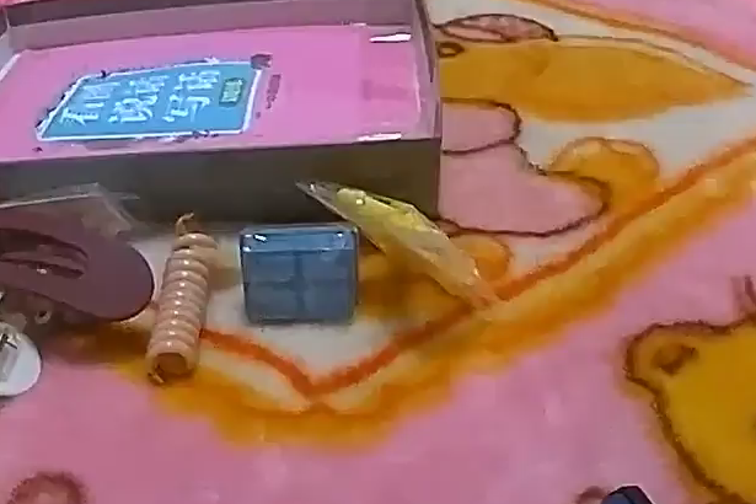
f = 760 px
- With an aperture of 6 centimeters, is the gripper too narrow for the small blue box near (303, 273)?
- no
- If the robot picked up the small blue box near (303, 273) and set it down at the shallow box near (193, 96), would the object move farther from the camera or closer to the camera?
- farther
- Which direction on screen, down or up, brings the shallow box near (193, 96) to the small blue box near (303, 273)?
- down
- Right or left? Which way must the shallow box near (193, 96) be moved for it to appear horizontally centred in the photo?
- right
